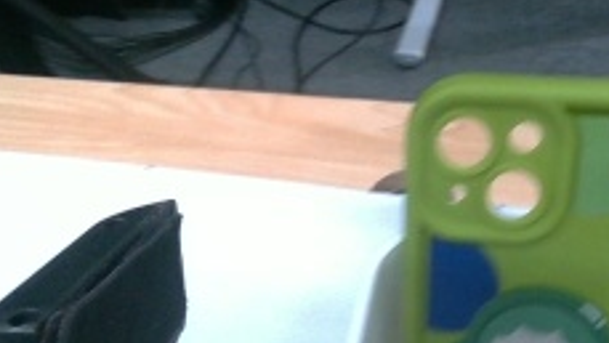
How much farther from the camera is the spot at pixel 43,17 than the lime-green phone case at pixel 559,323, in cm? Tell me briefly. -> The spot at pixel 43,17 is 128.6 cm farther back.
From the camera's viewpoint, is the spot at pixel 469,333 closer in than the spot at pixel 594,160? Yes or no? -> No
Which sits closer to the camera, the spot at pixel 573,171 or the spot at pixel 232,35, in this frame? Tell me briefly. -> The spot at pixel 573,171 is closest.
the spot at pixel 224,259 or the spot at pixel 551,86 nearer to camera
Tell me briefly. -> The spot at pixel 551,86.
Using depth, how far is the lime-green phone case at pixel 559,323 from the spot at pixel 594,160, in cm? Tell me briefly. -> Roughly 4.7 cm in a straight line.
